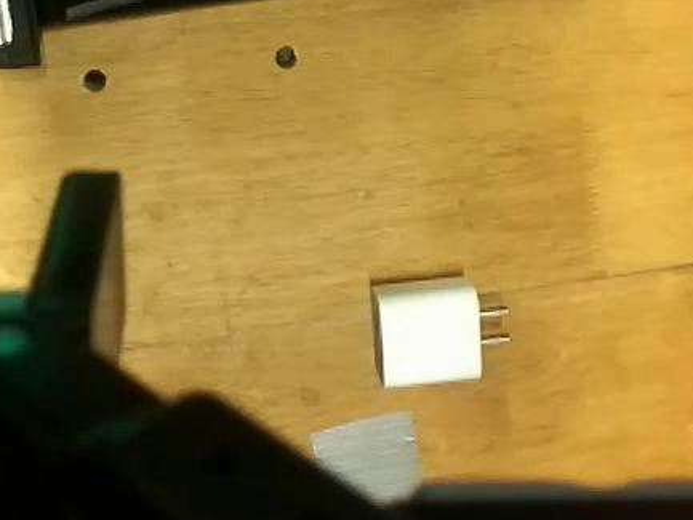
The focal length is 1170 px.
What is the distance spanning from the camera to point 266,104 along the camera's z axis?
500mm

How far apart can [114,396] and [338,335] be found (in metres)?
0.428

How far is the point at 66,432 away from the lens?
0.314 feet

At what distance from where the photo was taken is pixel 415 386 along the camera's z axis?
54.4cm

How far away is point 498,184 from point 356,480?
151mm

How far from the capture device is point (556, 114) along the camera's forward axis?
51.9 centimetres

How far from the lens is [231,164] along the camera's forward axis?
0.504 meters

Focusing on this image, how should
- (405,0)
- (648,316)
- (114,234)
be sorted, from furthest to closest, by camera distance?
1. (648,316)
2. (405,0)
3. (114,234)

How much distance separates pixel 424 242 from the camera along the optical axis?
1.726 ft

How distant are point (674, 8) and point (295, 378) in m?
0.231

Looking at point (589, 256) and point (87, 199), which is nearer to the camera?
point (87, 199)

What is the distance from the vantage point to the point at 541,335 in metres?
0.546

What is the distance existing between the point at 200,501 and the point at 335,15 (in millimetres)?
425

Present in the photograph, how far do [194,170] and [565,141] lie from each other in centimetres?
16.3

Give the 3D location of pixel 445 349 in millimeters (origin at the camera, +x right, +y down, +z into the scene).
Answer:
(42, 38, 517)

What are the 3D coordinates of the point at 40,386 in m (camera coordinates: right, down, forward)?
(-0.028, 0.012, 0.107)

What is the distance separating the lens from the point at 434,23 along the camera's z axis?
1.641ft

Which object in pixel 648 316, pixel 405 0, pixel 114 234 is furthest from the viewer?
pixel 648 316

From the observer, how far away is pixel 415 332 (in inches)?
20.26

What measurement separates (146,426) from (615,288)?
0.470 meters

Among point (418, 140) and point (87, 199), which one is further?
point (418, 140)

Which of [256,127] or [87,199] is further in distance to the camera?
[256,127]

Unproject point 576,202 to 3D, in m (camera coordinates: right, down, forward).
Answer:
(0.101, -0.026, 0.531)
